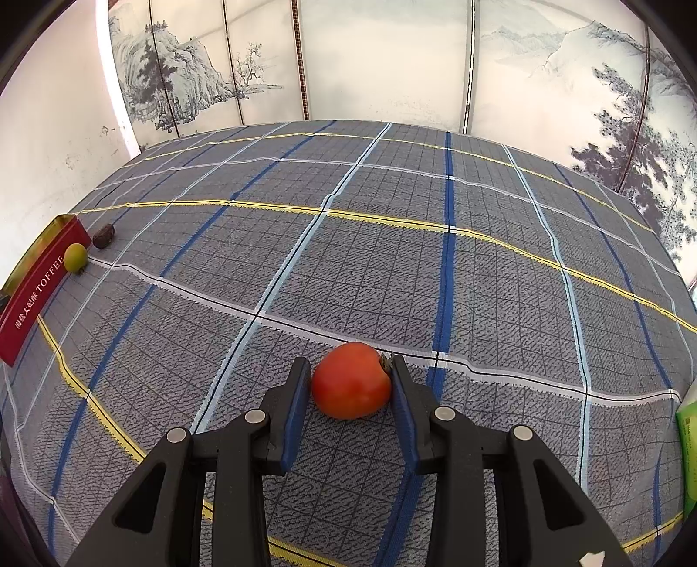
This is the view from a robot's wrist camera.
depth reading for the red tomato located at (352, 380) (centimetres)	9.8
point (301, 413) depth value (centimetres)	8.7
the grey plaid cloth located at (392, 218) distance to camera (centimetres)	20.6
point (244, 174) observed depth (centimetres)	28.6
depth at point (349, 80) (centimetres)	59.3
deeper object, point (353, 517) vs point (265, 271)	point (265, 271)
the grey plaid cloth located at (392, 218) to the red tomato located at (352, 380) dist (centimetres)	14.7
point (546, 348) z-depth (centimetres)	12.5
